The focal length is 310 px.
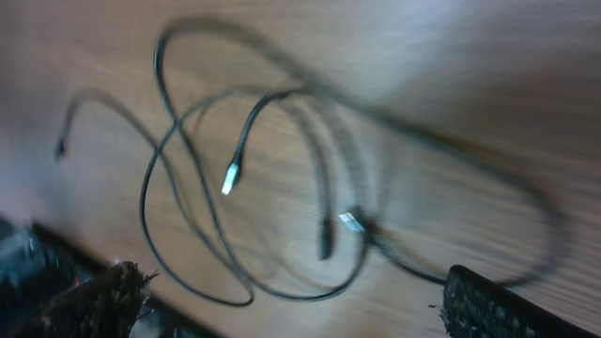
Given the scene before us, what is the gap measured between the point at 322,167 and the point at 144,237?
31.4 centimetres

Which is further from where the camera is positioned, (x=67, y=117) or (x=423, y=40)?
(x=67, y=117)

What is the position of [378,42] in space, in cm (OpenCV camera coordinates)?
(4.9, -7.5, 18.4)

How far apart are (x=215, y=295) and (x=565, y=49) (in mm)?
413

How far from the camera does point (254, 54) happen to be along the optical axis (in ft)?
0.742

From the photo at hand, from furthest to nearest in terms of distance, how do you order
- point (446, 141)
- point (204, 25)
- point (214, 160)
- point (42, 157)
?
point (42, 157)
point (214, 160)
point (204, 25)
point (446, 141)

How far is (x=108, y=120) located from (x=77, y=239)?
0.329m

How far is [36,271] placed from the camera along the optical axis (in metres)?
0.502

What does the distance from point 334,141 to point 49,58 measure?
361 millimetres

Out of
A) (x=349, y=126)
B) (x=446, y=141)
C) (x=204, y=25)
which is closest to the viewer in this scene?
(x=446, y=141)

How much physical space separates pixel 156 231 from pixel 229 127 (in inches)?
8.69

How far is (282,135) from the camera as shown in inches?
9.63

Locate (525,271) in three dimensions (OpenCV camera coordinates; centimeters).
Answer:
(15.0, 6.9, 19.9)

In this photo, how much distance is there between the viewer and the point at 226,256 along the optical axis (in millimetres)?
350

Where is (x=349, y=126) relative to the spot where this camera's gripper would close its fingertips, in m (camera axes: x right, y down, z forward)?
(0.037, -0.064, 0.120)

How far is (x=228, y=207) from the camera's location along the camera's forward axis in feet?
1.025

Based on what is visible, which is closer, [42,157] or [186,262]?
[186,262]

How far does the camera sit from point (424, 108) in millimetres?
187

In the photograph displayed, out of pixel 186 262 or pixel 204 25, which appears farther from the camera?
pixel 186 262

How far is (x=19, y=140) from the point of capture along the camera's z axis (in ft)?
1.595

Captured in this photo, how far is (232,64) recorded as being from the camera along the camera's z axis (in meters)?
0.239

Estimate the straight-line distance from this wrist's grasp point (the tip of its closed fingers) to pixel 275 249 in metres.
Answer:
0.216

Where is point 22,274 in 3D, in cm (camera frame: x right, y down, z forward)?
(-44.8, 17.4, 49.1)

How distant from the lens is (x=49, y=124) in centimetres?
42.0

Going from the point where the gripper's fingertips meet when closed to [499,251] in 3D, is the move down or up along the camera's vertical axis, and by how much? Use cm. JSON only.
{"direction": "down", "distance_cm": 2.1}

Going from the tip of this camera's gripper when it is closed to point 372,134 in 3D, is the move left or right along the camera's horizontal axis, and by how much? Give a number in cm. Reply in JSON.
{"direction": "right", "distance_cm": 5.1}

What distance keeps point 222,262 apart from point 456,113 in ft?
0.968
